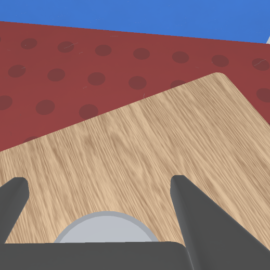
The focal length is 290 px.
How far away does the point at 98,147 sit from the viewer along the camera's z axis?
0.32m

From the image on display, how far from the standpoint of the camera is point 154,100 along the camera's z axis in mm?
361

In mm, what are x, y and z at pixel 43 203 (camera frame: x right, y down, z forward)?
(-93, 70, 286)

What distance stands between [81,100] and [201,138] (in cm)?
15.3

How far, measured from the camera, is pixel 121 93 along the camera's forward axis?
14.41 inches

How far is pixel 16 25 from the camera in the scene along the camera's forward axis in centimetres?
43.0

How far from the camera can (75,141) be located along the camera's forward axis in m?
0.33

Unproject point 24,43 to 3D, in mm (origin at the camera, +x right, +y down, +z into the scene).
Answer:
(-161, -133, 410)

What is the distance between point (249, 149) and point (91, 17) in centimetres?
45.0

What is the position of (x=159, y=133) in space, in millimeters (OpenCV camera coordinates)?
(28, -2, 336)

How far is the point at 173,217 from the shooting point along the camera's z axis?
285mm

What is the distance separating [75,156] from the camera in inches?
12.44

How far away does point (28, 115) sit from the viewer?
344mm

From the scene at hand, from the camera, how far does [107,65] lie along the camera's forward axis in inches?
15.43

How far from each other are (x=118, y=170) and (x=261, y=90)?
0.702ft
